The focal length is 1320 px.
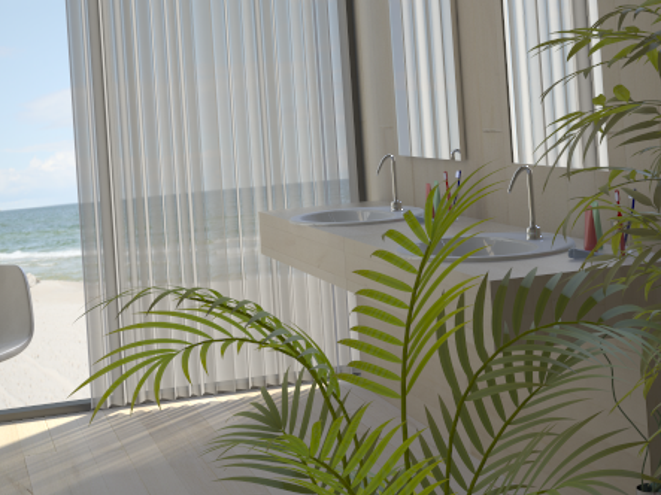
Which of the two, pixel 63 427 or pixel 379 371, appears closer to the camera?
pixel 379 371

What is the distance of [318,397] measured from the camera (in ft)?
18.2

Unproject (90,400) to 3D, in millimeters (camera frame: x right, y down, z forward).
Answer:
(-999, 627, 5628)

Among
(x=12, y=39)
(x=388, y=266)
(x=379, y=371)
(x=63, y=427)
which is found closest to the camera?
(x=379, y=371)

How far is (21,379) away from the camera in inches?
616

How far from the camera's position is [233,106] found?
18.3 feet

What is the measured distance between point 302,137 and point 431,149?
0.88 metres

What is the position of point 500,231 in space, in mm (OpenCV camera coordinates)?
(540, -52, 4215)

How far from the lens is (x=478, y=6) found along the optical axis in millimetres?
4424

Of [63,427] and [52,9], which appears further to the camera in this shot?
[52,9]

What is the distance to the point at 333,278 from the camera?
4.53 metres

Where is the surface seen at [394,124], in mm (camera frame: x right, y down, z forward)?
(262, -502, 5376)

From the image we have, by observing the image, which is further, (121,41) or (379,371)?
(121,41)

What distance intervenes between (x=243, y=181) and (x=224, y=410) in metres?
0.94

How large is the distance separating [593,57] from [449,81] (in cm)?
104

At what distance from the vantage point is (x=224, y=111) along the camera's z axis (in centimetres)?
552

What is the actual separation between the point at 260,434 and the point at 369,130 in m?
3.62

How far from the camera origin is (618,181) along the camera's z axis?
11.9 ft

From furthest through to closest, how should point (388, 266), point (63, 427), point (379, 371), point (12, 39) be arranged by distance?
1. point (12, 39)
2. point (63, 427)
3. point (388, 266)
4. point (379, 371)

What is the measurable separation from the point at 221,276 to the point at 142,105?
789 millimetres

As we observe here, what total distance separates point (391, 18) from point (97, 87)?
48.6 inches

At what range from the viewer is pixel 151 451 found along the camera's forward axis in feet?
16.1

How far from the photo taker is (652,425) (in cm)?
338
